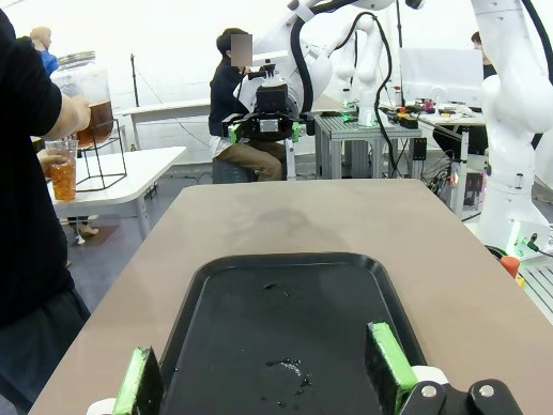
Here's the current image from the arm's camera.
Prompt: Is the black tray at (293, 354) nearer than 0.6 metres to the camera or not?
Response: Yes

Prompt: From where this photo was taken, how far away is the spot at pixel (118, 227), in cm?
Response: 298.3 centimetres

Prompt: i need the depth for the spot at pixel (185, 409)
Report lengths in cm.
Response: 31.8 centimetres

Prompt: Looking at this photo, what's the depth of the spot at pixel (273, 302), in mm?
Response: 478 millimetres

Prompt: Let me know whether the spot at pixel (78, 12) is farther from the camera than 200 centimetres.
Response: Yes

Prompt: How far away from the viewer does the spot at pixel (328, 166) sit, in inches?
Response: 106.0 inches

